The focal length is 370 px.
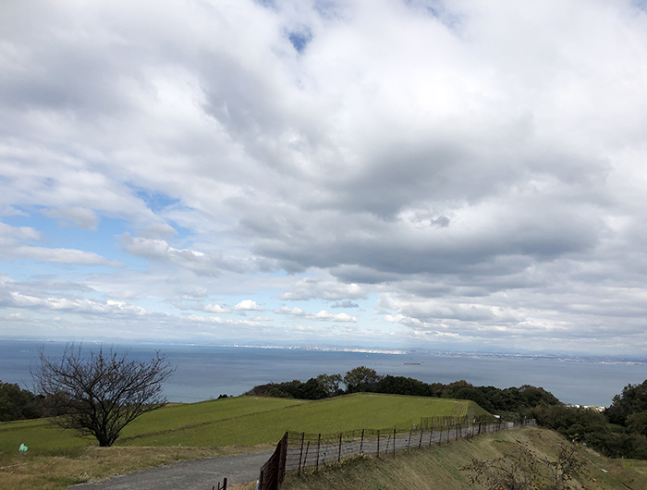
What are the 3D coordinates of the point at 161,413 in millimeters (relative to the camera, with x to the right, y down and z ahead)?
(-23051, 23971, 52562)

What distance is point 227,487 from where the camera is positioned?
1424cm

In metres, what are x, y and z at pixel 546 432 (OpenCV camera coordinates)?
(32.04, 26.87, 53.09)

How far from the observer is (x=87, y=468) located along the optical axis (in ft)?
49.6

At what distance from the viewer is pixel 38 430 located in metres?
38.7

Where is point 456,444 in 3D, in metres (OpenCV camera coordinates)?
(11.96, 17.96, 33.34)

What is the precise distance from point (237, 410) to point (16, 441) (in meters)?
28.0

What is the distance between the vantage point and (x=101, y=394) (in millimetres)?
23156

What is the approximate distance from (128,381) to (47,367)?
4.78m

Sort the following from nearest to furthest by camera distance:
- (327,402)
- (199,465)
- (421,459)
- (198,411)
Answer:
(199,465) → (421,459) → (198,411) → (327,402)

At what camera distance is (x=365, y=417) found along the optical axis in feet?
171

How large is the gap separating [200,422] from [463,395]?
55.4 metres

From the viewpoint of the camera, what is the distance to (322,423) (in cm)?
4662

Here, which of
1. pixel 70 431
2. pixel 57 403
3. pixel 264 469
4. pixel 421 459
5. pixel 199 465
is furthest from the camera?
pixel 70 431

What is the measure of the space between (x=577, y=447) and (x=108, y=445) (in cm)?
2506

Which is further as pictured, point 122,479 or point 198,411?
point 198,411

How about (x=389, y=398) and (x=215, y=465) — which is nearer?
(x=215, y=465)

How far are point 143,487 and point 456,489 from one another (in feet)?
67.2

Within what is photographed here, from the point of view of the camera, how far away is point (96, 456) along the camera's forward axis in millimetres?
17531

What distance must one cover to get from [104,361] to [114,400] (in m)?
4.42

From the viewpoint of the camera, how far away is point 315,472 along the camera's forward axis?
17438 millimetres

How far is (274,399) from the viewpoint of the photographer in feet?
229

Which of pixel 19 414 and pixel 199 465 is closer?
pixel 199 465
